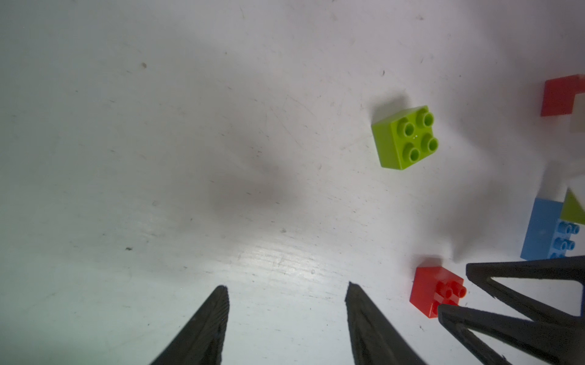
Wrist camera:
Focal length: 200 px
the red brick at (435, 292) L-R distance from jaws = 11.7 centimetres right
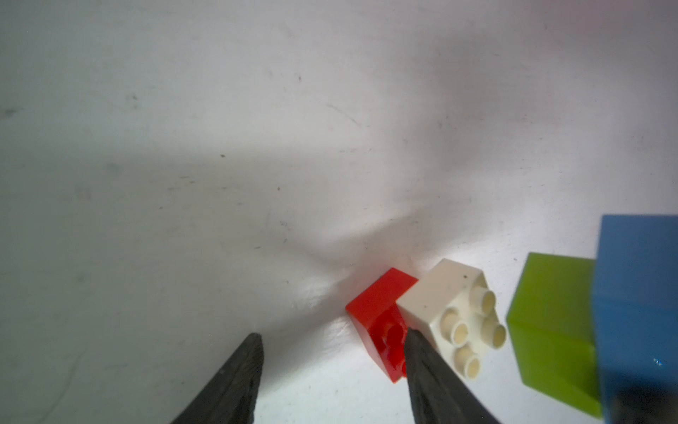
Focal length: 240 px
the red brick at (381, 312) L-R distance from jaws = 1.7 centimetres right
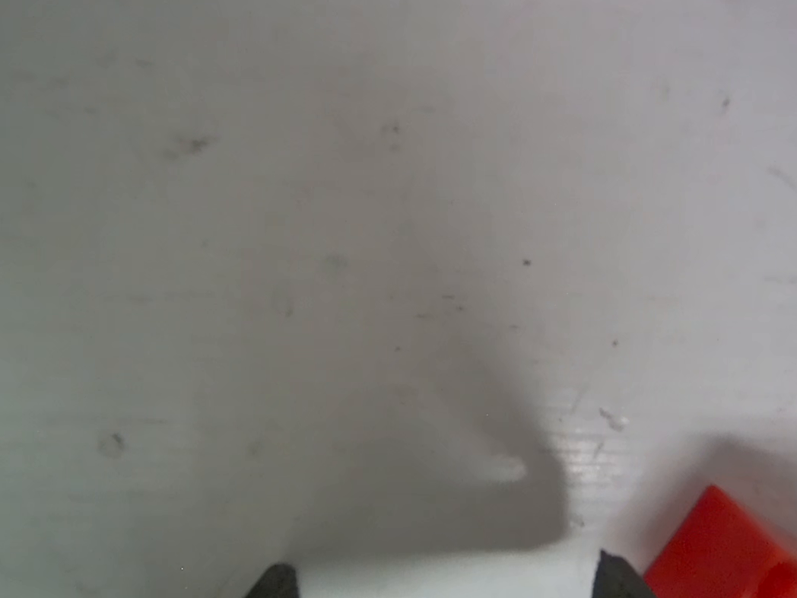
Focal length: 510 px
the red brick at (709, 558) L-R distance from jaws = 5.0 centimetres right
